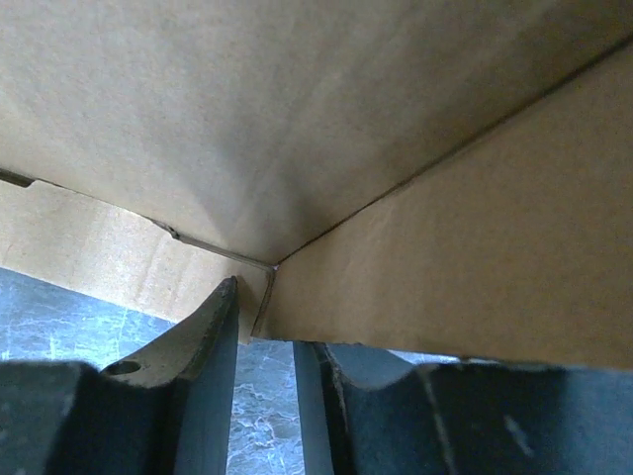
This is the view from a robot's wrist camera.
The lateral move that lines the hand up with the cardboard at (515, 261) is 3.0cm to the right.
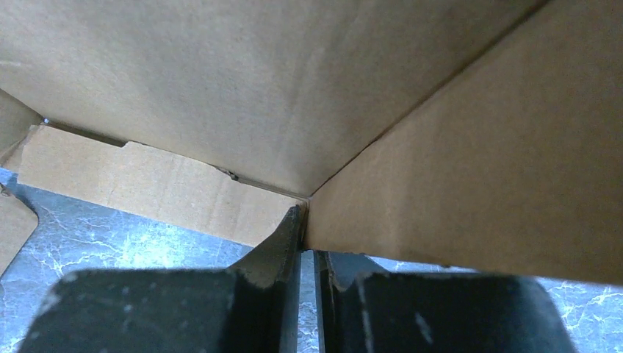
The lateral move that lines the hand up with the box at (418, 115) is 2.5cm to the right.
